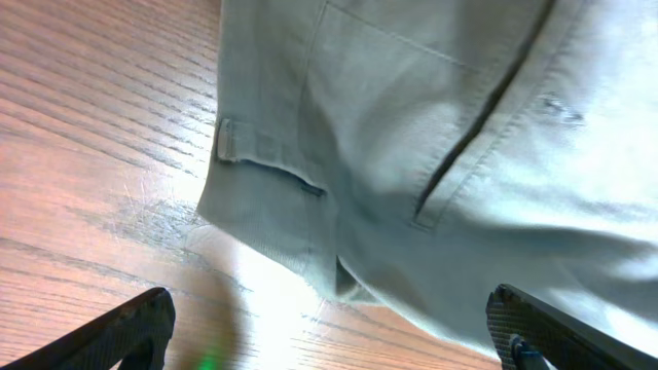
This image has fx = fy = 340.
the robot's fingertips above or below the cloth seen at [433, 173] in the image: below
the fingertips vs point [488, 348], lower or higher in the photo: higher
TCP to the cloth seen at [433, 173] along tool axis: 0.09 meters
